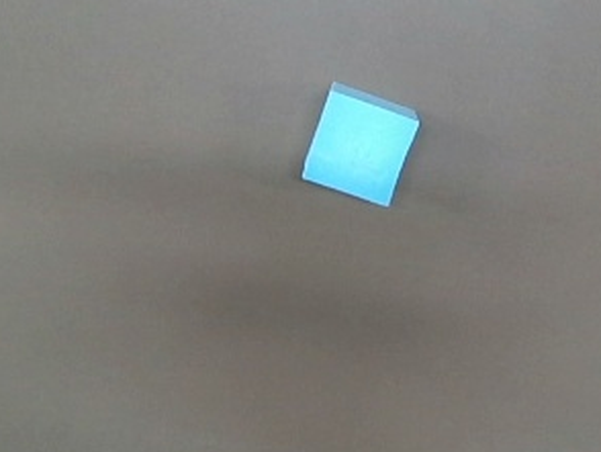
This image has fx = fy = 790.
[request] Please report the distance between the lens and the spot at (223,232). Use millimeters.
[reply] 590
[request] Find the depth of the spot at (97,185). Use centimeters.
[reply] 58.5
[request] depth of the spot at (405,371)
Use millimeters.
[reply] 613
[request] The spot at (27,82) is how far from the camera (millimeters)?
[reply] 566
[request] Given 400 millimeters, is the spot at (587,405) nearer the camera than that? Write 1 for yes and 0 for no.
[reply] 0
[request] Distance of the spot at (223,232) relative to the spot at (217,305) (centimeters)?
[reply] 5.9
